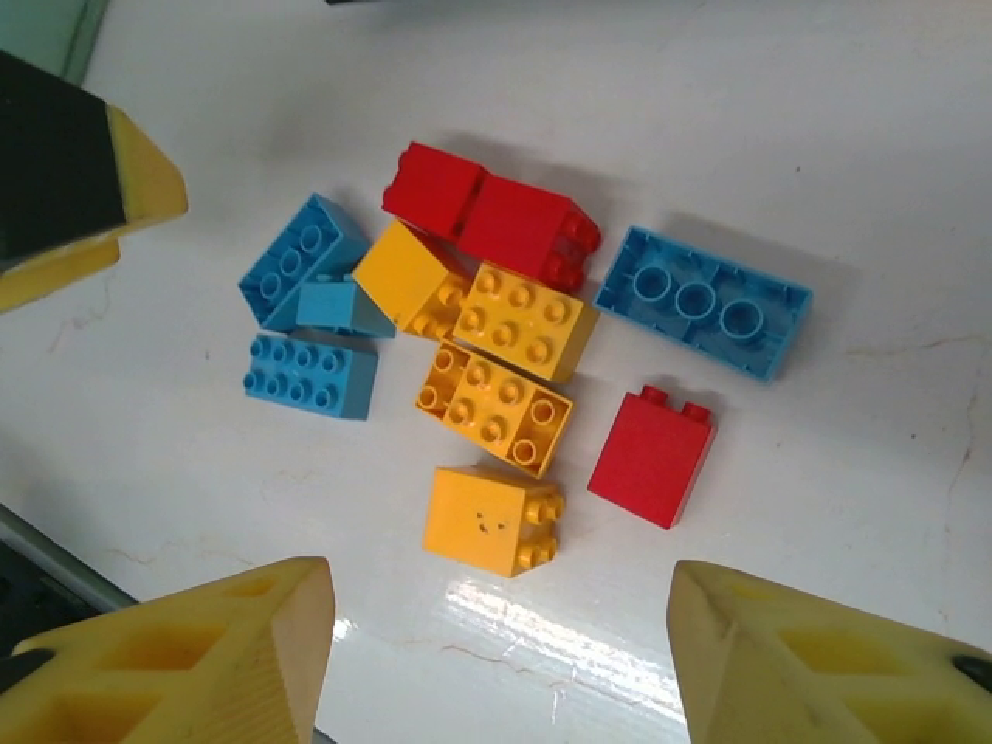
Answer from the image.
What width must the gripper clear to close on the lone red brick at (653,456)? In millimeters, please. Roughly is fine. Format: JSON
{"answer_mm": 33}

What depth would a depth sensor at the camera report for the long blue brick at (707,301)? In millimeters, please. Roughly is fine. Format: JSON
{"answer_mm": 205}

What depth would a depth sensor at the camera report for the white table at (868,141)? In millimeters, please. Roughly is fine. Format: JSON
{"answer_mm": 202}

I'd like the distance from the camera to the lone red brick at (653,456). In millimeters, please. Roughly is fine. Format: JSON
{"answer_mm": 208}

